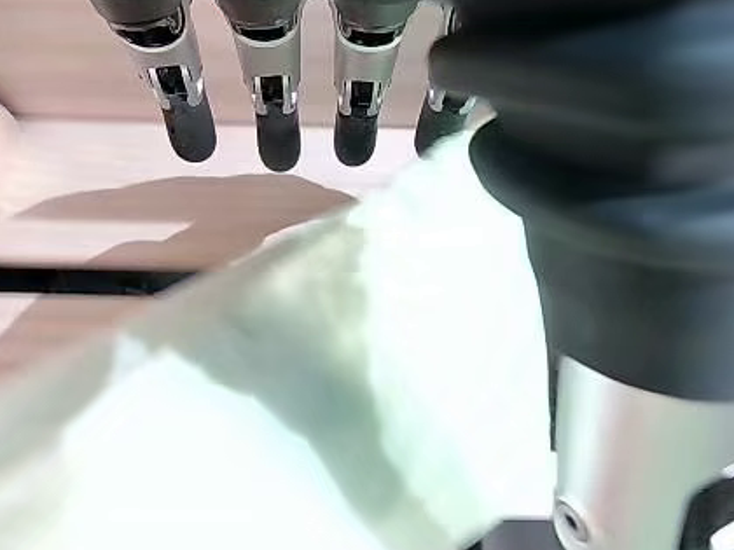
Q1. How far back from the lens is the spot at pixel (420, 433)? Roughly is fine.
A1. around 16 centimetres

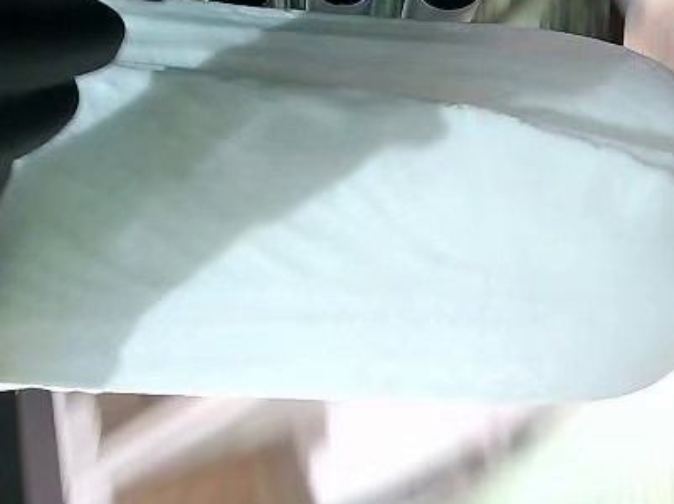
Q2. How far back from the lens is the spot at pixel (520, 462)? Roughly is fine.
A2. around 34 centimetres

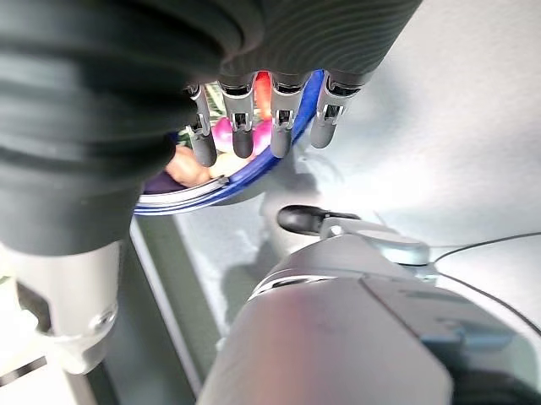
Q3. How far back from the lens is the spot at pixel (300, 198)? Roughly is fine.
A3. around 64 centimetres

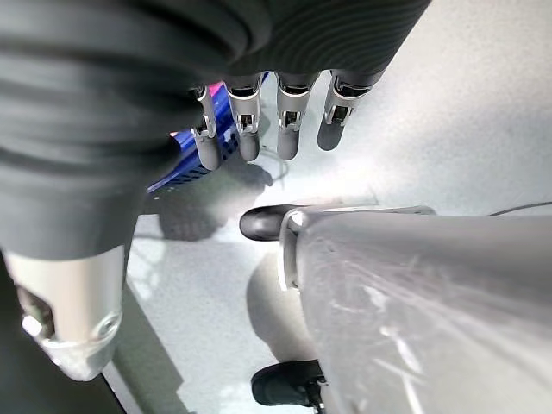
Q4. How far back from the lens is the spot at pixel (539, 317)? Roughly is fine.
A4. around 7 centimetres

